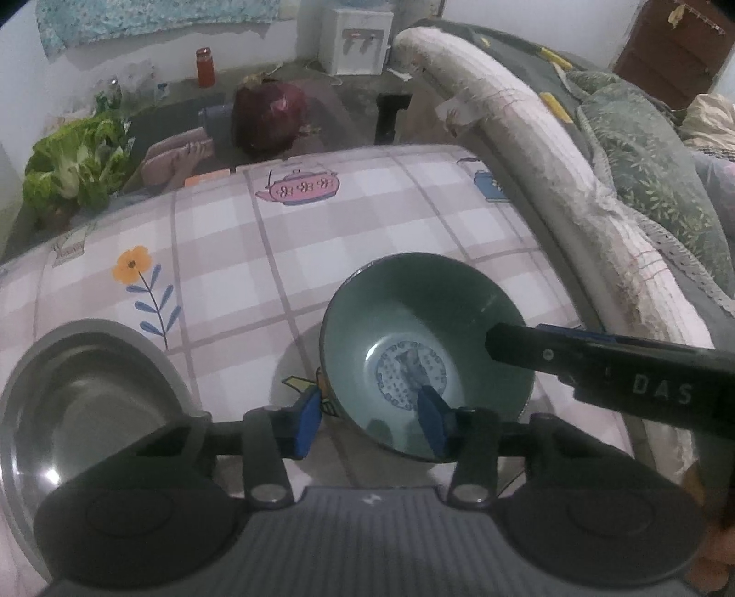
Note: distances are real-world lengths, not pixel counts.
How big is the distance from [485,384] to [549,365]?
0.216ft

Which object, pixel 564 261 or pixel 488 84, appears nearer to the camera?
pixel 564 261

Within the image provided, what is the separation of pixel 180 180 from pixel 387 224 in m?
0.265

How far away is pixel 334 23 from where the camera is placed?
3.642ft

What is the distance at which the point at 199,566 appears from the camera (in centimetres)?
3.8

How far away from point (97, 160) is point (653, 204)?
62.9 centimetres

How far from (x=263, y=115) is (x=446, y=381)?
1.090ft

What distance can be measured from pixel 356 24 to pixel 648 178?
58.30 inches

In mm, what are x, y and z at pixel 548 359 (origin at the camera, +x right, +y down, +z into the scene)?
(75, 19, 129)

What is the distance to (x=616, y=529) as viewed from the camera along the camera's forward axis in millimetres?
39

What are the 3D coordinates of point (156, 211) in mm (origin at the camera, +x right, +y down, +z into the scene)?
(-190, -90, 252)

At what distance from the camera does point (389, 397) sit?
0.660 ft

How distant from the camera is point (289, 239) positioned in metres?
0.254

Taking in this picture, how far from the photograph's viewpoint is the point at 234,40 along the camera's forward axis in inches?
46.07

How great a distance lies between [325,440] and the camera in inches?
7.46

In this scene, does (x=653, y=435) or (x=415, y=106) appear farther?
(x=415, y=106)

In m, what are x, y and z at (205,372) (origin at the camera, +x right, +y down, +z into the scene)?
(-0.105, 0.038, 0.197)

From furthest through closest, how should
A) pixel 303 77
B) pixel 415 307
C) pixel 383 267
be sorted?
1. pixel 303 77
2. pixel 415 307
3. pixel 383 267

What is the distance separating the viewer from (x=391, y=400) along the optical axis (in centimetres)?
20.1

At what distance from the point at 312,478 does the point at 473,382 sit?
0.112 m

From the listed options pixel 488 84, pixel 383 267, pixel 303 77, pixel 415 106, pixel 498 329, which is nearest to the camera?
pixel 498 329

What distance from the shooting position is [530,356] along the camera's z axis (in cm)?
14.0
